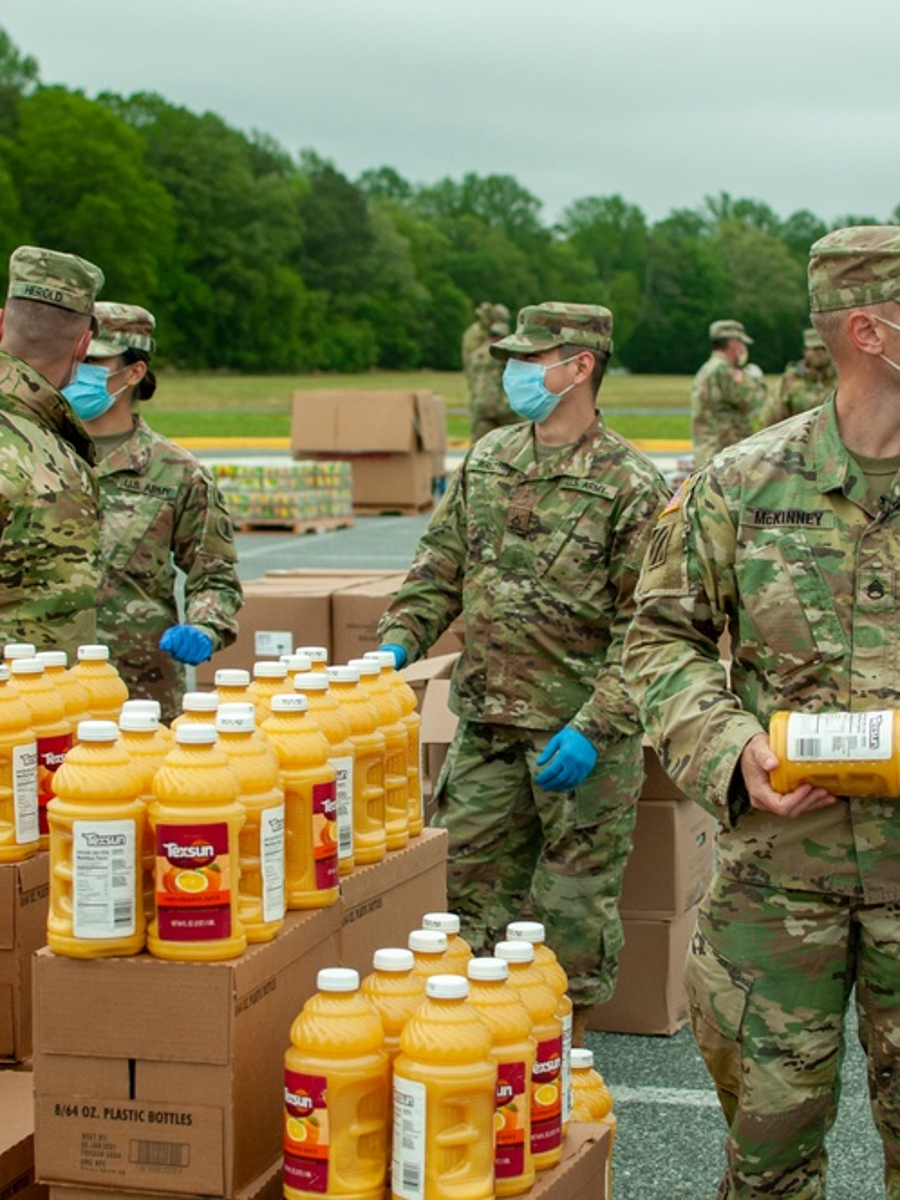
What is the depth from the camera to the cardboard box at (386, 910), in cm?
394.7
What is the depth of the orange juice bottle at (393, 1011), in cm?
319.9
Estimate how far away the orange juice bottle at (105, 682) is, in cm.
410.9
